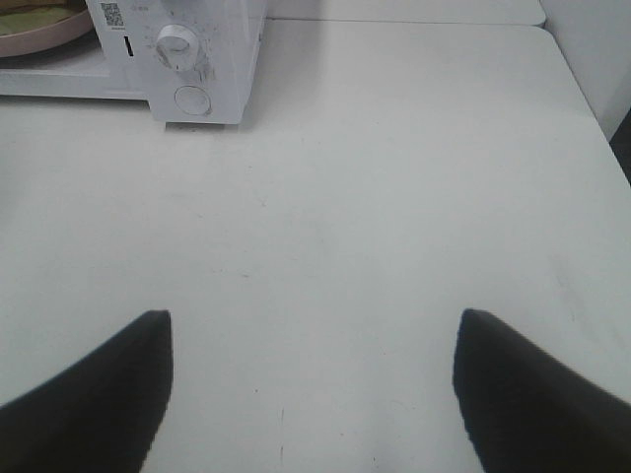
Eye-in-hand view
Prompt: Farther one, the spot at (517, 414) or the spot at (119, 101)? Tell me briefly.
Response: Farther: the spot at (119, 101)

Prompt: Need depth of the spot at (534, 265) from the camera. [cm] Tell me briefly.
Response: 42.4 cm from the camera.

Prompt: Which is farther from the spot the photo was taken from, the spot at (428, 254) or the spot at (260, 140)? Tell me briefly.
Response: the spot at (260, 140)

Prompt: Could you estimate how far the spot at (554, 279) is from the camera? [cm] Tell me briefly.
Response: Somewhere near 41.5 cm.

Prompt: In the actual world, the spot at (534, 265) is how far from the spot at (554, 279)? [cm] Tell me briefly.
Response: roughly 1.9 cm

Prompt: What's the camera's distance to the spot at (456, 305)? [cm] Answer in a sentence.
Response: That's 39.8 cm.

